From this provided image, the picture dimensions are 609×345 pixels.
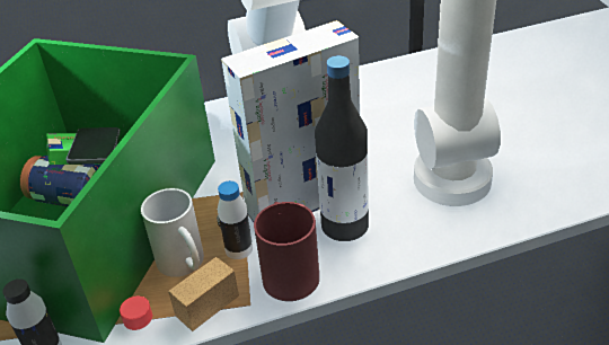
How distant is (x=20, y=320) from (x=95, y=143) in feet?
1.077

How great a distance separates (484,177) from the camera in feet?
3.728

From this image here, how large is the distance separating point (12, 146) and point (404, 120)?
69.0cm

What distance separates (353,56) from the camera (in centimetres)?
101.0

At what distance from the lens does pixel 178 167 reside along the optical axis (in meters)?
1.129

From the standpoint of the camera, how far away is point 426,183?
3.733 ft

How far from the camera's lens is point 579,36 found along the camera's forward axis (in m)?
1.519

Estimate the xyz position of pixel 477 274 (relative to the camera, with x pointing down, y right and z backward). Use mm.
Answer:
(290, 493, -2018)

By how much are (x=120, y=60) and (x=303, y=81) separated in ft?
1.175

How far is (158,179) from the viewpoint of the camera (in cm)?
106.8

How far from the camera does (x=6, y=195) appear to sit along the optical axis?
118.6cm

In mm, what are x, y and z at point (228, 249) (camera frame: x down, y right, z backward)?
(116, -115, -1076)

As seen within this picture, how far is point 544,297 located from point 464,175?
96.5cm

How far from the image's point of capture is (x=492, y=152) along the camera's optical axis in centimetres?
110.1
